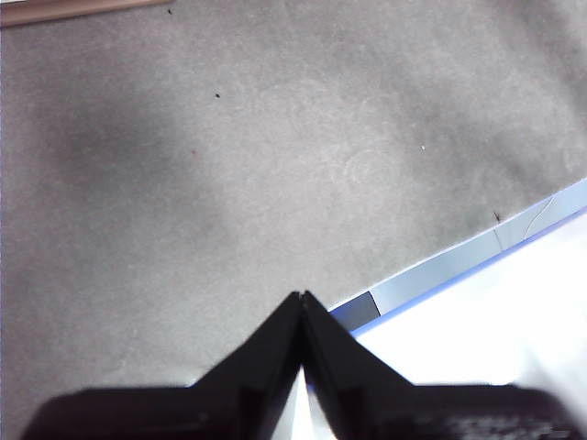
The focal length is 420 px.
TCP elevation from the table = 7.1 inches
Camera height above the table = 11.8 inches
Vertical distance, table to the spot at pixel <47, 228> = 0.0 inches
